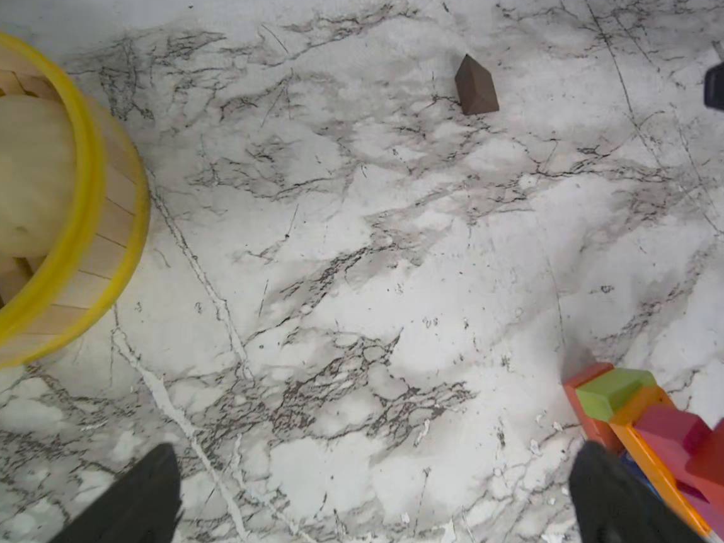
[request] From the camera's view, to sweep the dark brown block near (474, 82) away from the gripper, do you sweep to the right?
[reply] yes
[request] Relative to the dark brown block near (474, 82), is the camera's pointing error a rightward one?
[reply] no
